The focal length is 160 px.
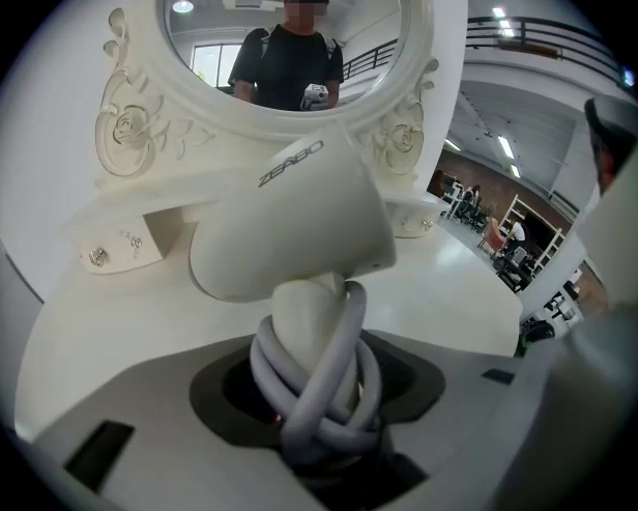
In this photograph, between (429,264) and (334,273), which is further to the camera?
(429,264)

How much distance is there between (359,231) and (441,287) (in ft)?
0.79

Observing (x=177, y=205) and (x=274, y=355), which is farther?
(x=177, y=205)

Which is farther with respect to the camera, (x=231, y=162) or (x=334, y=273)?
(x=231, y=162)

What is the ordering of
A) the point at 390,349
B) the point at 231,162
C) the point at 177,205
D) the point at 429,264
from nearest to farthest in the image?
1. the point at 390,349
2. the point at 177,205
3. the point at 231,162
4. the point at 429,264

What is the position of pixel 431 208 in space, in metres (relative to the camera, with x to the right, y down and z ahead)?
(0.228, -0.095, 0.269)

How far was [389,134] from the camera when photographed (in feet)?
0.85

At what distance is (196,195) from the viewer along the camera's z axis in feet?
0.46

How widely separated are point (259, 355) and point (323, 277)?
5.5cm

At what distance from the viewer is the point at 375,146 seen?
274mm

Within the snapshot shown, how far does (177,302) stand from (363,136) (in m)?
0.39

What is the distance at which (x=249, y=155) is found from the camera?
0.723ft

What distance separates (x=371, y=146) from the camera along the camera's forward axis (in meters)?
0.27

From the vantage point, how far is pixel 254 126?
187 millimetres

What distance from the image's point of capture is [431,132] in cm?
31.1

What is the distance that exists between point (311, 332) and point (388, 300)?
0.478 feet

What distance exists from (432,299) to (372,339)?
17.3 centimetres

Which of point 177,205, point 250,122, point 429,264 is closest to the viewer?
point 177,205

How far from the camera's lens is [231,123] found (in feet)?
0.57

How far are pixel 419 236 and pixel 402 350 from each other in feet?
1.11

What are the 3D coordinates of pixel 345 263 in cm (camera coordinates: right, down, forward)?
(1.4, 0.4, 8.1)

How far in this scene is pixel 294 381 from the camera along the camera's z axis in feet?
0.21

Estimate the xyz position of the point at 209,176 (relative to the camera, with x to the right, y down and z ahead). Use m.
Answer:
(-0.162, -0.117, 0.190)
